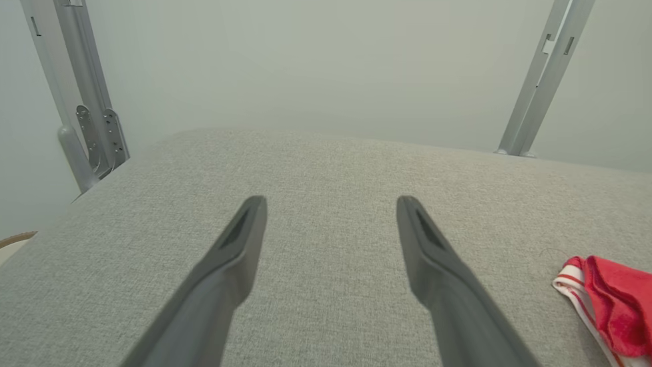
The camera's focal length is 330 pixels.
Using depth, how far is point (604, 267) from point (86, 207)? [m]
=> roughly 0.450 metres
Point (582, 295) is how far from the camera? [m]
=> That's 0.235 metres.
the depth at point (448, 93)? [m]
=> I'd estimate 0.734 metres.
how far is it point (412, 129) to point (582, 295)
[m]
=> Roughly 0.589 metres in a straight line.
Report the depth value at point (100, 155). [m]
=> Point (100, 155) sits about 0.843 metres away.
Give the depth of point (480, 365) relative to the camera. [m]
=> Point (480, 365) sits about 0.059 metres away.
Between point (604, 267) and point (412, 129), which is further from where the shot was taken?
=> Point (412, 129) is more distant.
